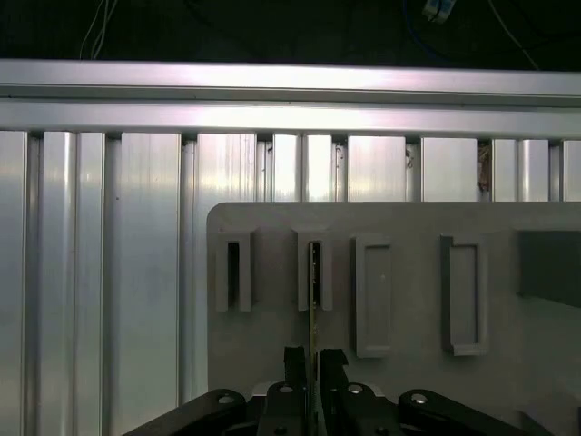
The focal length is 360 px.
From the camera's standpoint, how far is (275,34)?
40.10 inches

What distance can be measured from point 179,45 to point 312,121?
0.991 meters

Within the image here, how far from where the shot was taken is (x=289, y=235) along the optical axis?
182 millimetres

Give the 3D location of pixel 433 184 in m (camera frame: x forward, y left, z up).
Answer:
(0.193, -0.078, 0.021)

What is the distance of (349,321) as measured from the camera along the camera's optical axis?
0.182 metres

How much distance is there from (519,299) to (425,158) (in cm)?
8.8

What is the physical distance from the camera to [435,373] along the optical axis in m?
0.183

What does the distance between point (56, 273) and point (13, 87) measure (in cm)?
10.0

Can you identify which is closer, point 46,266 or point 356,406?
point 356,406

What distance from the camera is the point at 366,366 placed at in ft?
0.597

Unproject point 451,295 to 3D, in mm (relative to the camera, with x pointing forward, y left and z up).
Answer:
(176, -80, -35)

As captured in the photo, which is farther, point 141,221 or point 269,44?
point 269,44

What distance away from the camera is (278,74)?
190mm

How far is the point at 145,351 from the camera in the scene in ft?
0.610

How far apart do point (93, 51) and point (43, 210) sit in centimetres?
105.1

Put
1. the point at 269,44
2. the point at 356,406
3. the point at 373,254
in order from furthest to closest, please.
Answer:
the point at 269,44 > the point at 373,254 > the point at 356,406

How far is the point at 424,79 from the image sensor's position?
0.633ft

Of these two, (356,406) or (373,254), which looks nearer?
(356,406)

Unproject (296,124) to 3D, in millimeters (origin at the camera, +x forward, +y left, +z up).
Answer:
(191, -4, 52)

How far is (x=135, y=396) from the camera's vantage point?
0.186m

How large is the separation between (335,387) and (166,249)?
113 mm

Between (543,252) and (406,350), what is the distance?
0.080 meters

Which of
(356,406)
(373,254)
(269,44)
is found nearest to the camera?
(356,406)
